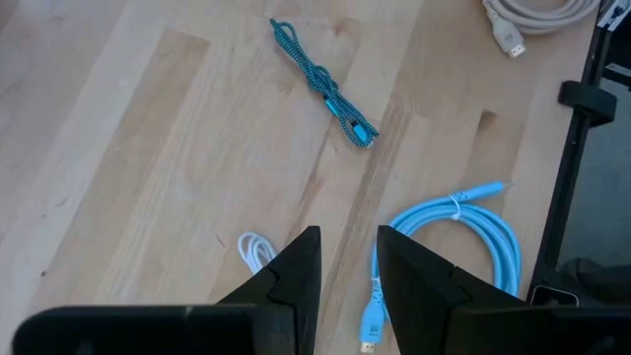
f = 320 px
how far is the USB plug at pixel [370, 328] off the gripper centerline, left or right (meters)? Leave out the unit. Use signs: + is right. -> 0.034
Project the fingertip-to-USB plug at pixel [370, 328] vector onto the approach axis: how long is it (meters)? Leave out the unit. -> 0.114
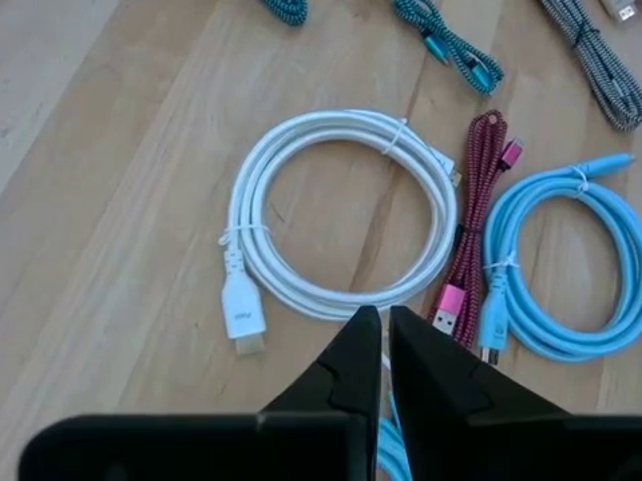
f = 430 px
how far is the light blue coil at pixel [574, 261] off the gripper centerline, left or right (meters)? Leave out the unit. Count right as positive. -> 0.154
Project the fingertip-to-white coil at pixel [332, 213] vector onto the approach axis: how long is it (meters)? Leave out the unit. -> 0.157
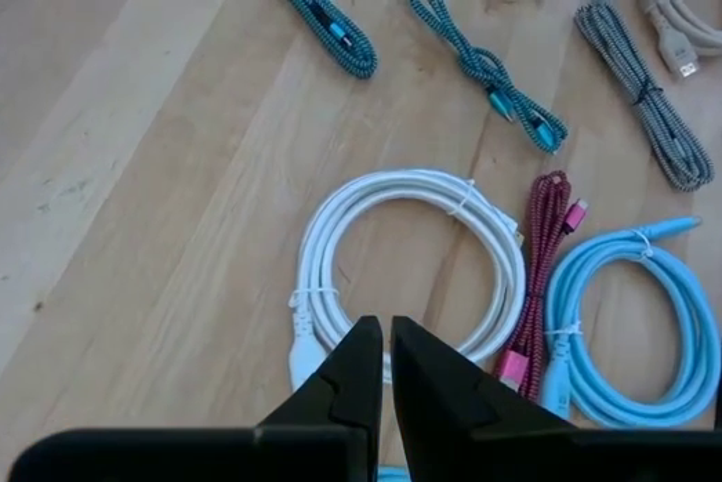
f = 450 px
how far is the white coil at pixel [410, 276] off the gripper centerline, left or right (meters)? Leave out the unit. Count right as positive. -> 0.031
Project the fingertip-to-white coil at pixel [410, 276] vector onto the approach axis: how long is it (meters)? Leave out the unit. -> 0.153
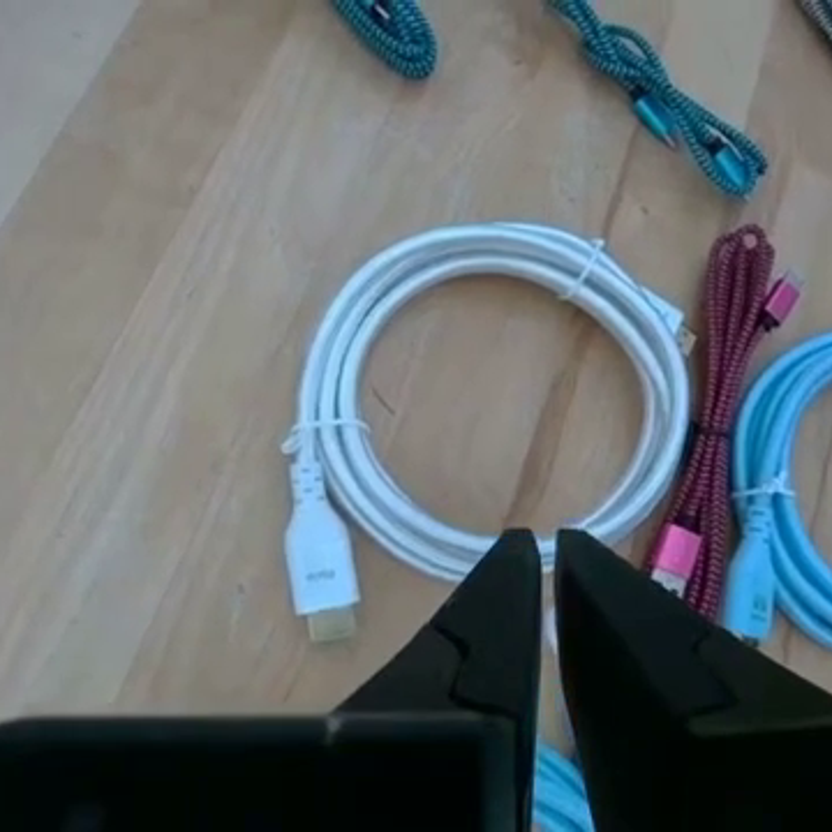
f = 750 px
how far is the white coil at pixel [491, 394] off the gripper centerline, left or right (meters)? Leave out the unit. Positive means right. -> -0.004
Project the fingertip-to-white coil at pixel [491, 394] vector onto the approach axis: how long is it (meters)? Leave out the unit. -> 0.158
